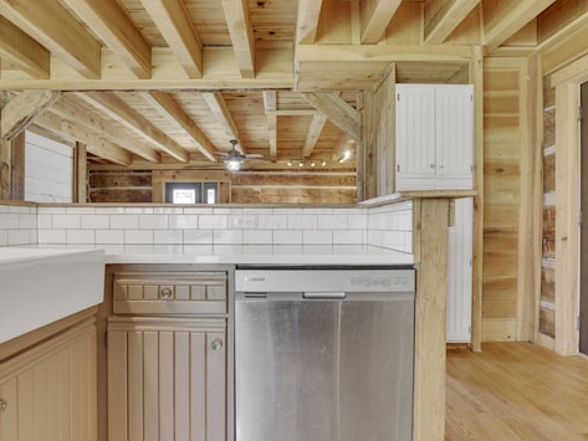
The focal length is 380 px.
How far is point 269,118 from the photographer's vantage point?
13.4 feet

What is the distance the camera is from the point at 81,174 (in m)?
4.52

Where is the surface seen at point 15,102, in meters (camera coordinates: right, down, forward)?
(-1.85, -0.78, 2.41)

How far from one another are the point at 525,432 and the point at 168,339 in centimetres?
172

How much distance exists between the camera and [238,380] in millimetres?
1367

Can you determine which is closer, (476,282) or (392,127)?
(392,127)

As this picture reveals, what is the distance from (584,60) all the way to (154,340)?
3163 millimetres

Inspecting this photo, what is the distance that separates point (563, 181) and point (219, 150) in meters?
4.94

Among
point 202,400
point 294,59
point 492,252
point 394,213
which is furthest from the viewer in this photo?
point 492,252

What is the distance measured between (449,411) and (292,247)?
1.18 m

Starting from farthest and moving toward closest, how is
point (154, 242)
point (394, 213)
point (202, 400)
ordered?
point (154, 242)
point (394, 213)
point (202, 400)

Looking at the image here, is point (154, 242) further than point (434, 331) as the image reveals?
Yes

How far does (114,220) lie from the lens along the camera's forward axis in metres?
2.00

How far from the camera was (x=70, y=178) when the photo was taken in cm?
428

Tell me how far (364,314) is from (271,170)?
18.3 ft

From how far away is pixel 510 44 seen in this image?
2.96 m

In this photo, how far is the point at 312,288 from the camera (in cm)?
136

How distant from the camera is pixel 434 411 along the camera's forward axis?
4.53 feet

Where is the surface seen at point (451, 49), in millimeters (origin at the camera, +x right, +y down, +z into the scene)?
(941, -1031, 2327)

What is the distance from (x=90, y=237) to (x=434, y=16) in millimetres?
2255

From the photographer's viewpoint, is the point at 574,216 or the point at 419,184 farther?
the point at 574,216

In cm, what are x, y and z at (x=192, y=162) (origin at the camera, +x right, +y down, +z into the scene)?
(-186, -106, 674)

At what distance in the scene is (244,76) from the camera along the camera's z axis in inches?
99.8
